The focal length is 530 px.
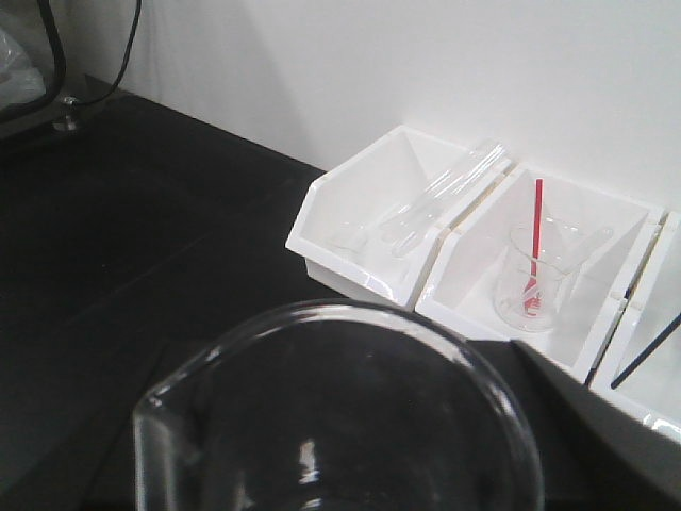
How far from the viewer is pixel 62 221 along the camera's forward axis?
27.61 inches

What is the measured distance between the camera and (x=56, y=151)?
847 mm

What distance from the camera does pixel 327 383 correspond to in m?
0.10

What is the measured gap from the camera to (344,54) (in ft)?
2.31

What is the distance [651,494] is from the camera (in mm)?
66

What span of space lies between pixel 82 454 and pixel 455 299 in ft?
1.64

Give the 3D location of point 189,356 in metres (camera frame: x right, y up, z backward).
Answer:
(-0.029, -0.023, -0.101)

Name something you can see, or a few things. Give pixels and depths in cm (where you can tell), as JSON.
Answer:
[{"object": "red rod", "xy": [532, 281], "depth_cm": 58.2}, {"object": "beaker", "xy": [341, 421]}]

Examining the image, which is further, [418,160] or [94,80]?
[94,80]

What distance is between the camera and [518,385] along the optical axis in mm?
98

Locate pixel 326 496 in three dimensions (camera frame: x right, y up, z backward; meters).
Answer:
(-0.003, -0.049, -0.100)

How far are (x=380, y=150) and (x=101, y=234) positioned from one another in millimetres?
373

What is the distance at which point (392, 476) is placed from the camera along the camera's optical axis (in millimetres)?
98

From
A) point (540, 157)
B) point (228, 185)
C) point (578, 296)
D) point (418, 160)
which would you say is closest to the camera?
point (578, 296)

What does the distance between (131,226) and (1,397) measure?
0.27 meters

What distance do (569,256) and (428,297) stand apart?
0.21 meters

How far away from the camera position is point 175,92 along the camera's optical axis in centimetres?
95.6

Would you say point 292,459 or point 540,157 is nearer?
point 292,459
